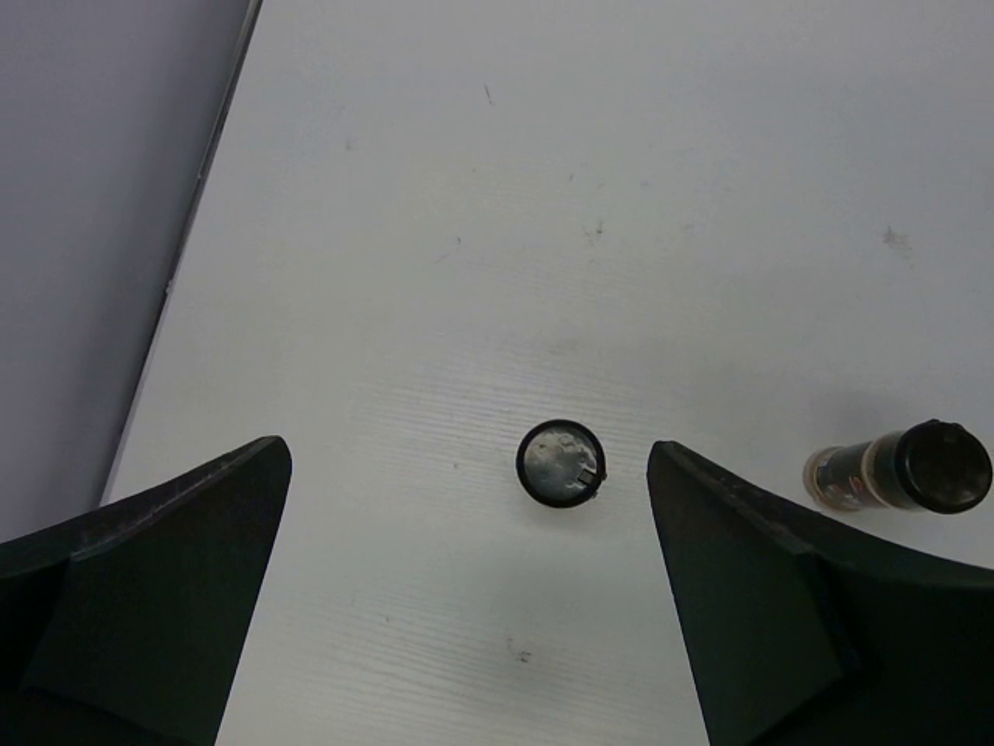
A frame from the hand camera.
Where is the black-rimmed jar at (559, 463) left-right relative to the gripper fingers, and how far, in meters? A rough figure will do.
right by 0.04
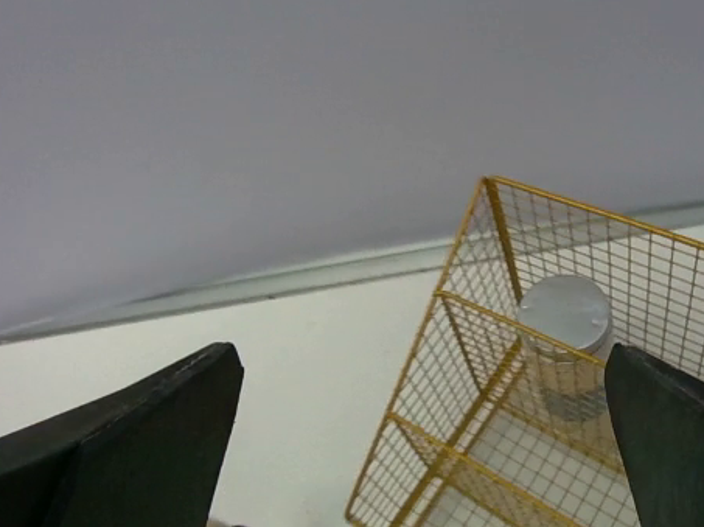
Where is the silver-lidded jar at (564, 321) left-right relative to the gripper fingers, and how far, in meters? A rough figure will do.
right by 0.09
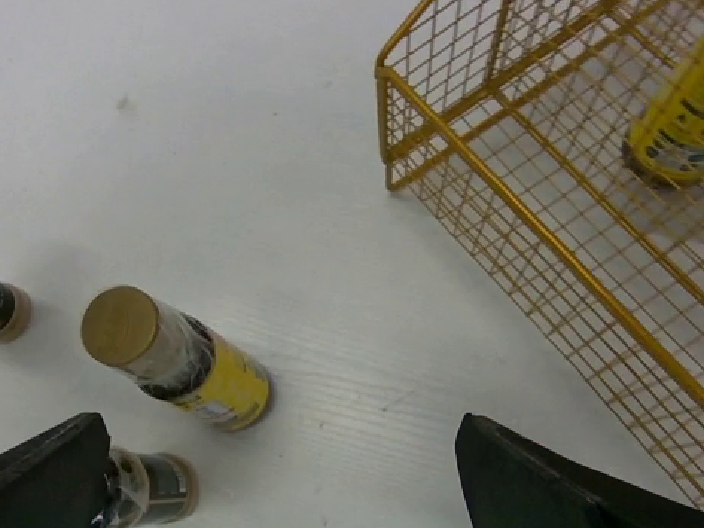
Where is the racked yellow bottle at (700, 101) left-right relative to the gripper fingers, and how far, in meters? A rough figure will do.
right by 0.17
